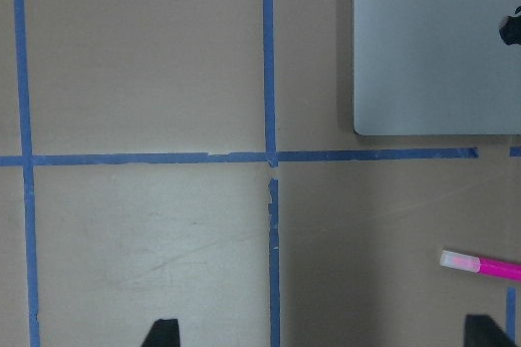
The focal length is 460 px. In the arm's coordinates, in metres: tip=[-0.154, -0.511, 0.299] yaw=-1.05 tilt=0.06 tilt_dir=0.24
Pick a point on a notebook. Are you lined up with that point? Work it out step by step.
Notebook: at (481, 18)
Where the gripper would land: (290, 203)
Gap right in the image ≈ 0.186 m
Gap up in the image ≈ 0.180 m
Image right, in the arm's axes = (cos(yaw), sin(yaw)) = (cos(-1.05), sin(-1.05)) = (0.498, -0.867)
Image up, in the arm's axes = (-sin(yaw), cos(yaw)) = (0.867, 0.498)
Move = gap right × image right + gap up × image up = 0.186 × (0.498, -0.867) + 0.180 × (0.867, 0.498) = (0.249, -0.072) m
Target = tip + move = (-0.154, -0.511) + (0.249, -0.072) = (0.095, -0.583) m
Distance to move = √(0.249² + (-0.072)²) = 0.259 m
Lined up (within 0.02 m)? 0.259 ≥ 0.02, so no
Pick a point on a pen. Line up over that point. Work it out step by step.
Pen: at (506, 271)
Where the gripper would land: (290, 203)
Gap right in the image ≈ 0.215 m
Gap up in the image ≈ -0.069 m
Image right, in the arm's axes = (cos(yaw), sin(yaw)) = (cos(-1.05), sin(-1.05)) = (0.498, -0.867)
Image up, in the arm's axes = (-sin(yaw), cos(yaw)) = (0.867, 0.498)
Move = gap right × image right + gap up × image up = 0.215 × (0.498, -0.867) + (-0.069) × (0.867, 0.498) = (0.047, -0.221) m
Target = tip + move = (-0.154, -0.511) + (0.047, -0.221) = (-0.107, -0.732) m
Distance to move = √(0.047² + (-0.221)²) = 0.226 m
Lined up to begin with (within 0.02 m)? 0.226 ≥ 0.02, so no
